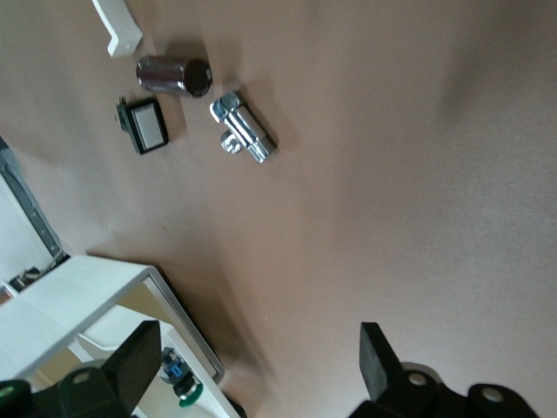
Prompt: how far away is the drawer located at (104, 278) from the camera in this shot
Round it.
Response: approximately 58 cm

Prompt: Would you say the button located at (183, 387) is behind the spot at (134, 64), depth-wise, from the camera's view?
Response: yep

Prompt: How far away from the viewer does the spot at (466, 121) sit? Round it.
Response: approximately 19 cm

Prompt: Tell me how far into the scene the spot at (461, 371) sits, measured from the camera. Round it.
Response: approximately 29 cm

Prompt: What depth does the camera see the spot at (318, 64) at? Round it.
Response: approximately 22 cm

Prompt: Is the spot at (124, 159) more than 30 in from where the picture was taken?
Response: nope

